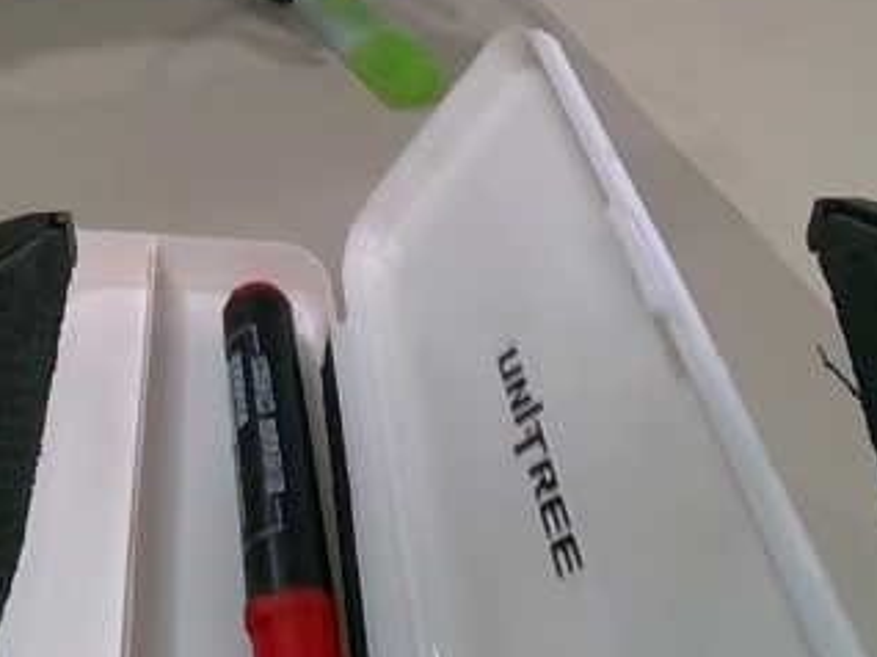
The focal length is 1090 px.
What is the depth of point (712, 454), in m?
0.17
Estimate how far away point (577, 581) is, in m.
0.20
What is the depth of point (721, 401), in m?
0.17
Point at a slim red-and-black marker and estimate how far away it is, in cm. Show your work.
Position in the image: (290, 608)
Opposite edges: (243, 537), (322, 527)
Span in pixels = √((322 − 243)² + (537 − 527)²) = 80 px
True span ≈ 1.7 cm
Distance = focal length × true span / span in pixels = 1090 × 1.7 / 80 = 23.2 cm
